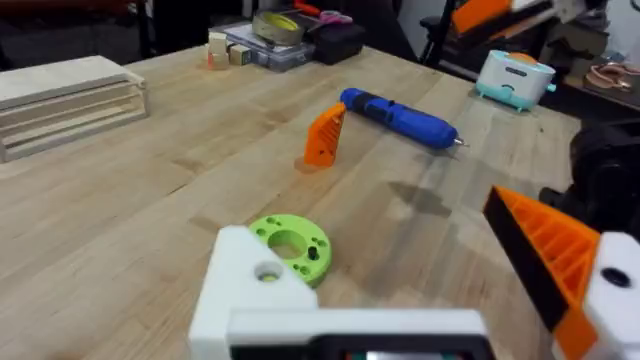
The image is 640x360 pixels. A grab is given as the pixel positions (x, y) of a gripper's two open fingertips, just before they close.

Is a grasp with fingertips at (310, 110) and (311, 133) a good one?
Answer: No

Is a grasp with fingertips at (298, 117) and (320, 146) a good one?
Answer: No

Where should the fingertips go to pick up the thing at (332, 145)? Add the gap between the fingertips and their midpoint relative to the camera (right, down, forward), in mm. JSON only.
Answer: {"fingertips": [[302, 122], [352, 132]], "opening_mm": 66, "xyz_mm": [13, -72, 467]}

